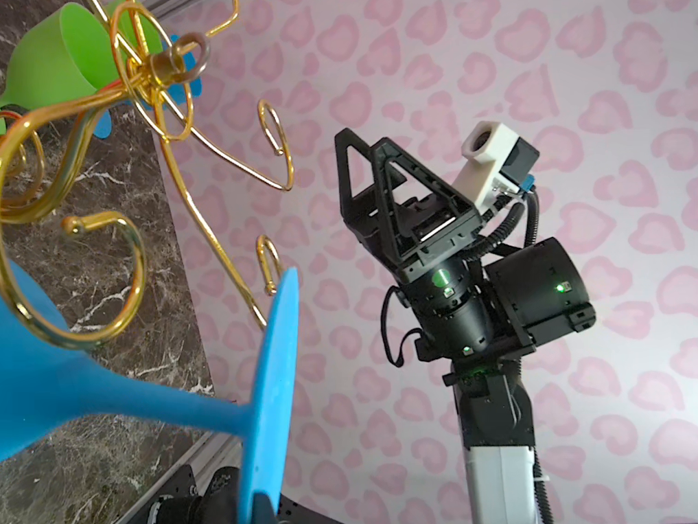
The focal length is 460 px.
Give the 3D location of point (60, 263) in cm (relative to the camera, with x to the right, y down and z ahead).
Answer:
(-35.1, 0.2, 49.5)

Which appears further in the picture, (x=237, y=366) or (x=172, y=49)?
(x=237, y=366)

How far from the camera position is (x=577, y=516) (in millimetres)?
828

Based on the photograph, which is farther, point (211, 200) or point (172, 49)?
point (211, 200)

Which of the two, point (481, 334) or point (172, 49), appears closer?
point (172, 49)

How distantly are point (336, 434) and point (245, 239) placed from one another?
37.8 cm

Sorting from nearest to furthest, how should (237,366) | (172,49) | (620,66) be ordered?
(172,49)
(620,66)
(237,366)

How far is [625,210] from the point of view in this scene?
0.794 meters

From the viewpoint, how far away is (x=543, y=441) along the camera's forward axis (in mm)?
829

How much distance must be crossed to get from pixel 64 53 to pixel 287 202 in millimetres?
517

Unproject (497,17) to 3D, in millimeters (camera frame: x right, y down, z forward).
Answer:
(215, -353, 782)

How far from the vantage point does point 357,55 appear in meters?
0.810

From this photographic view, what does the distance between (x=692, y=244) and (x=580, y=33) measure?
32.1cm

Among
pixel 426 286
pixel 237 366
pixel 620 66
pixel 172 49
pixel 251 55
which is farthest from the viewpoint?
pixel 237 366

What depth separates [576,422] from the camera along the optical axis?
2.696 ft

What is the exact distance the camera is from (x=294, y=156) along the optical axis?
84.0 cm

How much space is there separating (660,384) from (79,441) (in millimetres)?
811

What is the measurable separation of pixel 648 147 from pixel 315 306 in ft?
1.766

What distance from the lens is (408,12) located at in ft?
2.600

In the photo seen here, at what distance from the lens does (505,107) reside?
2.611ft

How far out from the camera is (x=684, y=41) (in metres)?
0.765

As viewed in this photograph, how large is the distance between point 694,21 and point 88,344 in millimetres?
893

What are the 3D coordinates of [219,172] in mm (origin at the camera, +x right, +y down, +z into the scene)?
(-256, -162, 857)
